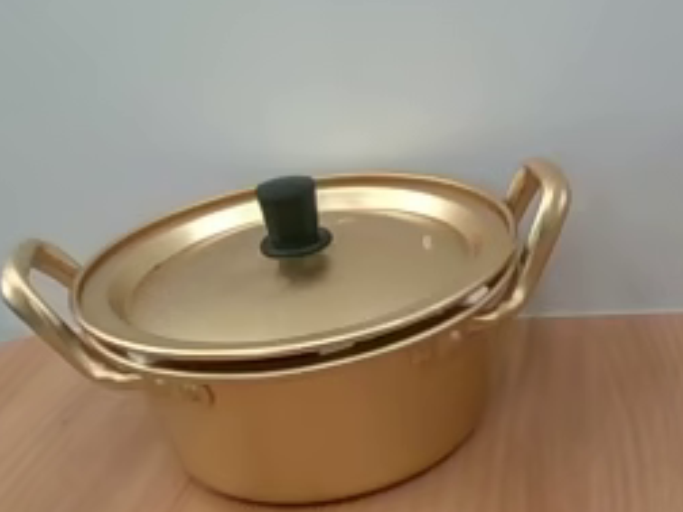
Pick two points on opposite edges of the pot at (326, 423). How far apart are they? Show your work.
Real size ≈ 12.0 cm
Edge pixels: (280, 177), (301, 501)
Size in pixels = √((301 - 280)² + (501 - 177)²) = 325 px
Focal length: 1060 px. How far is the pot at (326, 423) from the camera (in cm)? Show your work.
Depth = focal length × real size / size in pixels = 1060 × 12.0 / 325 = 39.1 cm
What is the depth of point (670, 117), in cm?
45.1
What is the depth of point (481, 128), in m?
0.46
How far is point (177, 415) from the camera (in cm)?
37.0
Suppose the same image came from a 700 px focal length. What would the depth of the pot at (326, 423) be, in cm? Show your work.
Depth = focal length × real size / size in pixels = 700 × 12.0 / 325 = 25.8 cm
